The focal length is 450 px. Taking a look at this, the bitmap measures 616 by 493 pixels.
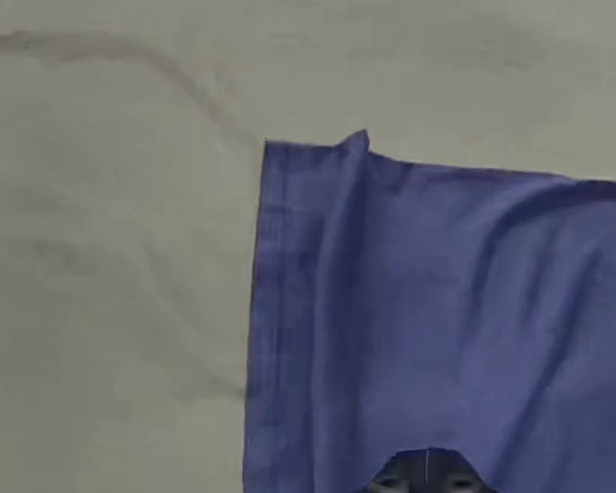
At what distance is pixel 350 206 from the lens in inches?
11.82

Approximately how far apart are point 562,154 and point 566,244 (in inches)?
3.79

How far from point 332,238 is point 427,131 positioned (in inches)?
5.16

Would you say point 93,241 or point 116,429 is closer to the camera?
point 116,429

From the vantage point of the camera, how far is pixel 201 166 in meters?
0.326

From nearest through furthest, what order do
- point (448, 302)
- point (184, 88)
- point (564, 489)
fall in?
point (564, 489) < point (448, 302) < point (184, 88)

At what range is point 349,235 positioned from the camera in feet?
0.949

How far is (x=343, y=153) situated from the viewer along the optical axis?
330 mm

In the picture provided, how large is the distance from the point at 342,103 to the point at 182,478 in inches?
11.46

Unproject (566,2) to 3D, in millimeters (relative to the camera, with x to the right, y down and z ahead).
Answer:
(333, -343, 493)

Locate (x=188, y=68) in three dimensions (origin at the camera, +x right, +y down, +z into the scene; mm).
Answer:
(-112, -156, 386)

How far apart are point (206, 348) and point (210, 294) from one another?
1.34 inches

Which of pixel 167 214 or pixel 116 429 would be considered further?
pixel 167 214

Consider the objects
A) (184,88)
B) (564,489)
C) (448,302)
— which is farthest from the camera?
(184,88)

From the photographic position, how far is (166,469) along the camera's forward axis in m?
0.223

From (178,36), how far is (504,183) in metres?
0.333

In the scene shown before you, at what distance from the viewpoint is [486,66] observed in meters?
0.395

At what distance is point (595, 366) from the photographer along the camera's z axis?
0.783 ft

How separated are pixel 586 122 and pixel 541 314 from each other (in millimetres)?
220

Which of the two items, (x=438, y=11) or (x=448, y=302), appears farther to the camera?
(x=438, y=11)

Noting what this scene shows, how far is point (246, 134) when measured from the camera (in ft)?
1.122

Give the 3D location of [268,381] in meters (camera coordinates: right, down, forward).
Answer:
(-0.023, 0.073, 0.244)

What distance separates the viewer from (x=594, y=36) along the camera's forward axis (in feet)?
1.471
